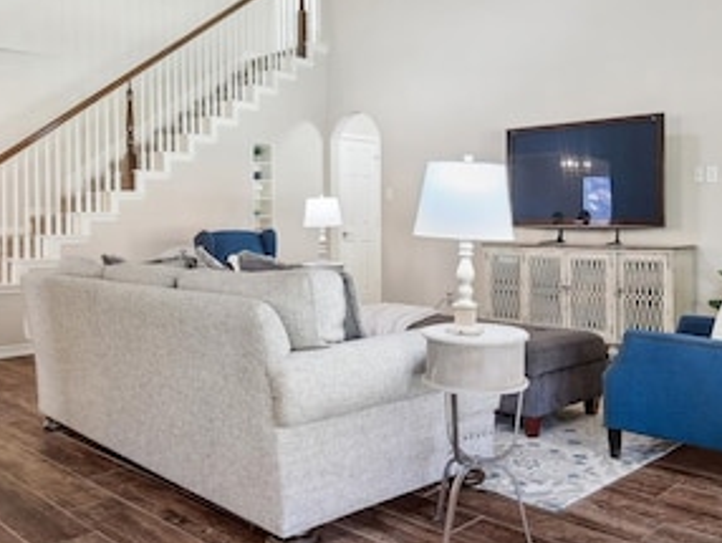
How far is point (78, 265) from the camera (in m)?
3.527
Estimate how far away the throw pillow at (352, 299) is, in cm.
266.1
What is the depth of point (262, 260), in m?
2.984
